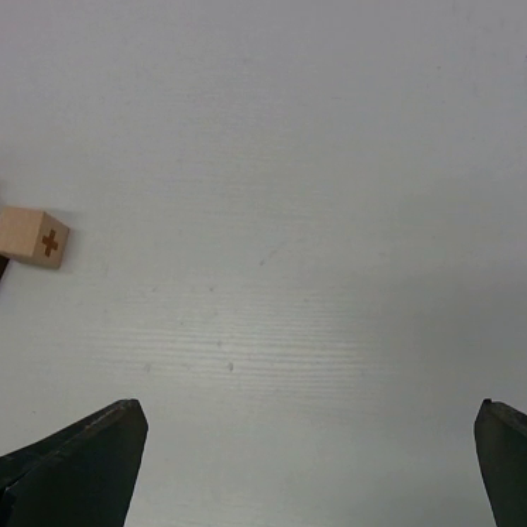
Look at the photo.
Would a small move of the gripper to the camera's left take it farther from the red cross? -> No
To put the red cross dead centre, is aiming the camera a bit more to the right the correct fix? -> No
